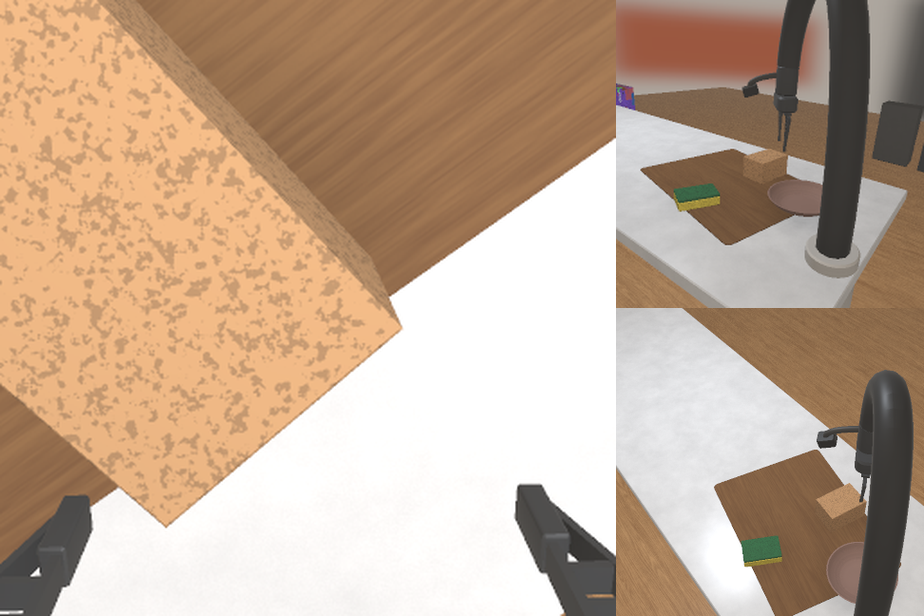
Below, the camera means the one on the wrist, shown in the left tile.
Gripper-view vertical move to the box at x=103, y=232 = up
fingertip-to-box at x=103, y=232 lateral offset = left: 1.5 inches
gripper advance to level with the box at x=103, y=232 = 0.5 inches
